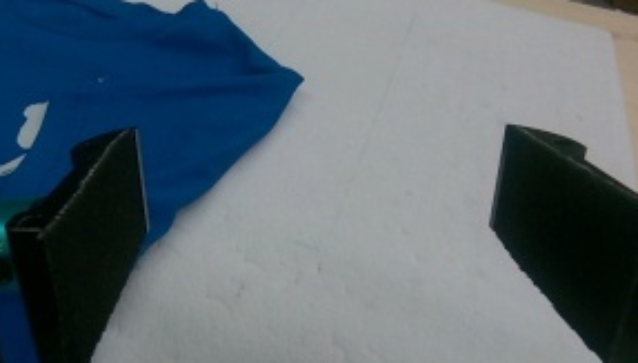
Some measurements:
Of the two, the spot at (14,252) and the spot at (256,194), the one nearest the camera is the spot at (14,252).
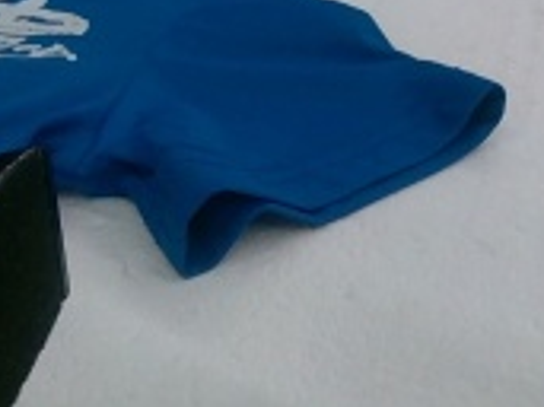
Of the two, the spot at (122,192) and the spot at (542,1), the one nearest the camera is the spot at (122,192).
